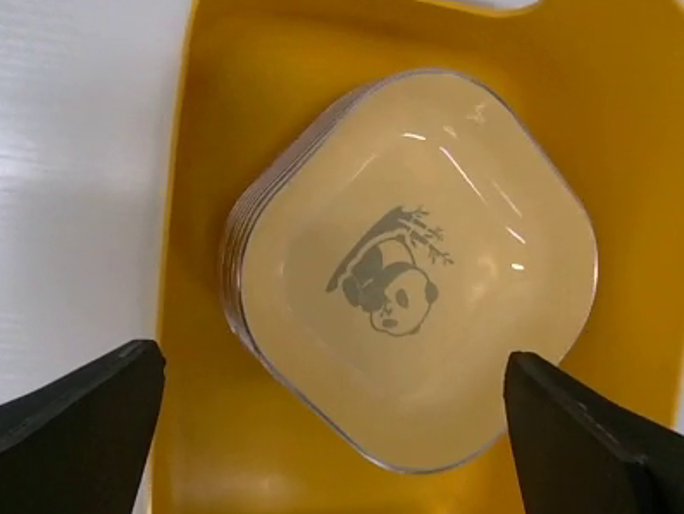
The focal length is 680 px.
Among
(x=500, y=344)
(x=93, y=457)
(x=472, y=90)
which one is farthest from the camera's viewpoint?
(x=500, y=344)

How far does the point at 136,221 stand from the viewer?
295mm

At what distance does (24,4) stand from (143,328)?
5.49 inches

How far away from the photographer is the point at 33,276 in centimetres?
28.2

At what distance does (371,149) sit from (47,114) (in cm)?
13.2

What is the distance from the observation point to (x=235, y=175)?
305mm

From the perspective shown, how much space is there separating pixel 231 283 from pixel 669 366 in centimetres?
18.0

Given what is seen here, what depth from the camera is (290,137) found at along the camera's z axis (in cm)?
31.3

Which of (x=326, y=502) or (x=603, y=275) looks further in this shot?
(x=326, y=502)

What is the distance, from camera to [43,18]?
0.899 feet

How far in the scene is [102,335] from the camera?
29.5 centimetres

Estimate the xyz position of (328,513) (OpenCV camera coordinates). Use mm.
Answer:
(-7, 133, 345)

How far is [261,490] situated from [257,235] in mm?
149

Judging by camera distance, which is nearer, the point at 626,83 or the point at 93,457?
the point at 93,457

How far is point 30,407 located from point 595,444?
3.27 inches

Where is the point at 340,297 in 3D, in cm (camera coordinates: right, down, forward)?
(-0.1, 1.8, 29.1)

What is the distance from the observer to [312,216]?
0.28 metres

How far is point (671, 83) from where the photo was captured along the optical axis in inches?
10.54

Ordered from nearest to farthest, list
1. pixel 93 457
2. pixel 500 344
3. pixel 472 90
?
pixel 93 457
pixel 472 90
pixel 500 344

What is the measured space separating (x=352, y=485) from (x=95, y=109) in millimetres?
219

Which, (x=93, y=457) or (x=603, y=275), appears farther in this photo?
(x=603, y=275)

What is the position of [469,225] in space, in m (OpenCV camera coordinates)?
(0.057, -0.014, 0.301)

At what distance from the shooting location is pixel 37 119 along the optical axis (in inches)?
10.90
